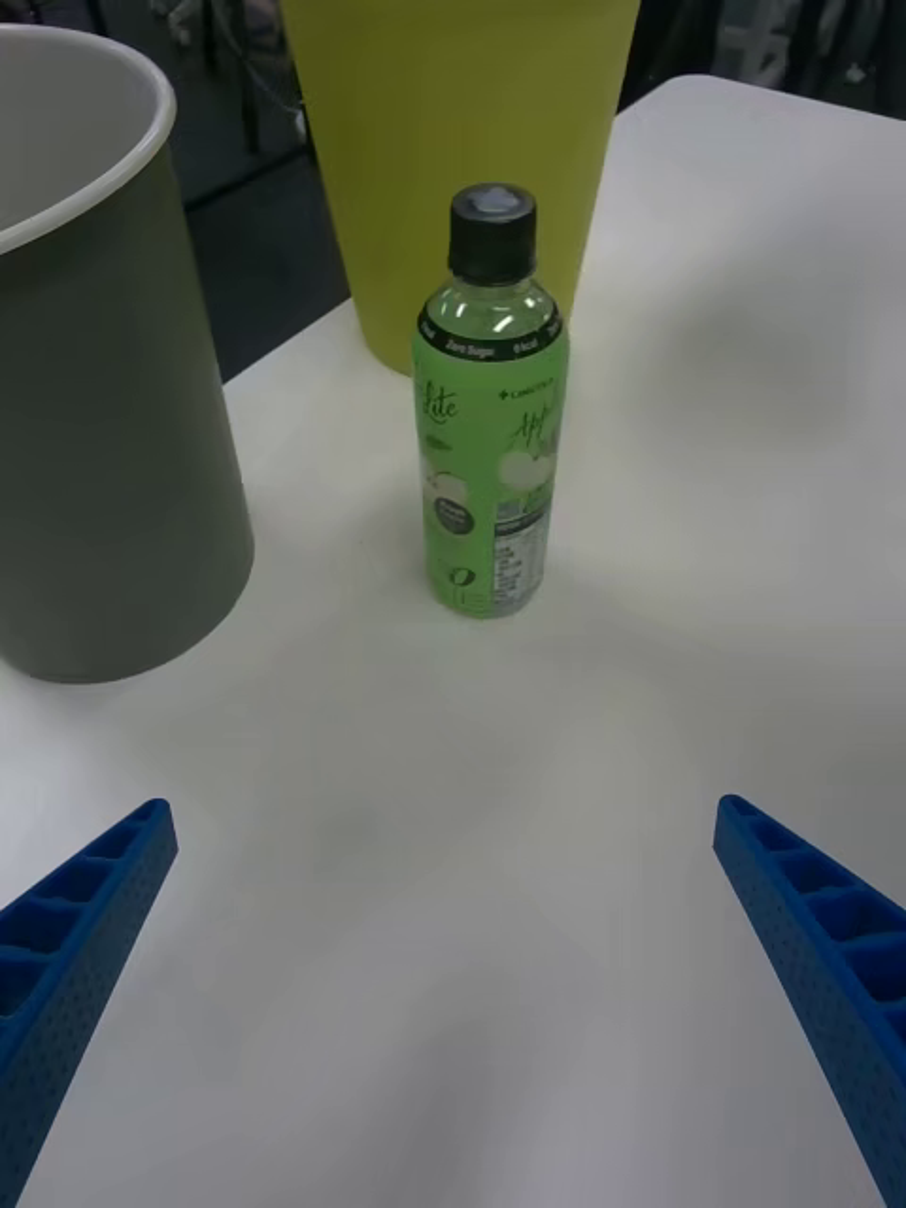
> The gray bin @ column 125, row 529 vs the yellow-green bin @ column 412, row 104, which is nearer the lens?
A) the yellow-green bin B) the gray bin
B
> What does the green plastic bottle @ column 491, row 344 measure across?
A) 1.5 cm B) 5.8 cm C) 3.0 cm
B
